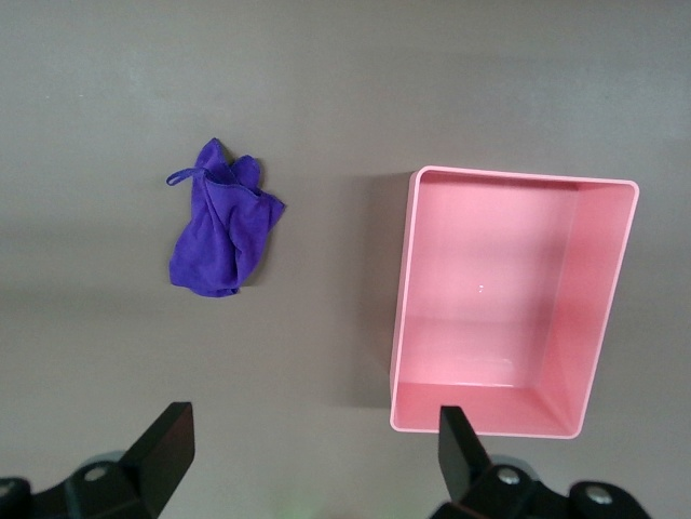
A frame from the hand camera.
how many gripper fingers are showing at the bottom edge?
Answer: Two fingers
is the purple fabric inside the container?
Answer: No, it's lying on the grey surface to the left of the container.
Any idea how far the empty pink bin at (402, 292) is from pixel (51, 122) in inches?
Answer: 19.1 inches
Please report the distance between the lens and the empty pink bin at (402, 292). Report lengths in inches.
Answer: 20.5 inches
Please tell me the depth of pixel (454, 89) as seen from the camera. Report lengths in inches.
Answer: 20.0 inches
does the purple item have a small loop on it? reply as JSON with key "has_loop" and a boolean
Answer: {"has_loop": true}
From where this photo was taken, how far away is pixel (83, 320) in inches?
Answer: 22.9 inches
